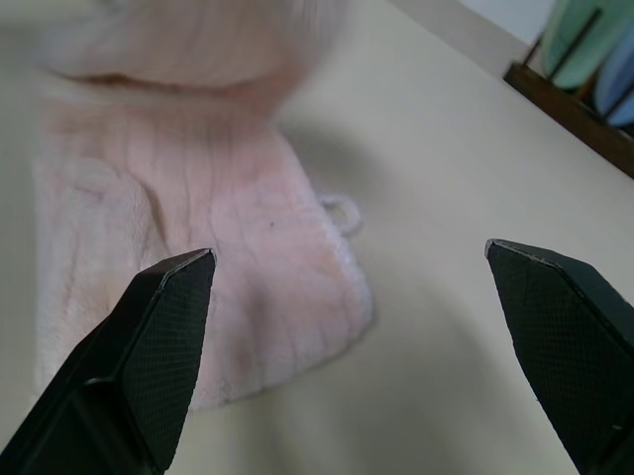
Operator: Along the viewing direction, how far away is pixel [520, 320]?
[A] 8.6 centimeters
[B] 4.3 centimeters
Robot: [A] 8.6 centimeters
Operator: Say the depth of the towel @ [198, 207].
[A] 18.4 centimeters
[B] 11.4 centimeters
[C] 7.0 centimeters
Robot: [A] 18.4 centimeters
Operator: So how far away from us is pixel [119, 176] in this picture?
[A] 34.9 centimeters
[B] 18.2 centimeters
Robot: [B] 18.2 centimeters
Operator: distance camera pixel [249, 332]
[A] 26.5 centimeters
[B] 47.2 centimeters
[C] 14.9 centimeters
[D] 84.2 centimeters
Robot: [C] 14.9 centimeters
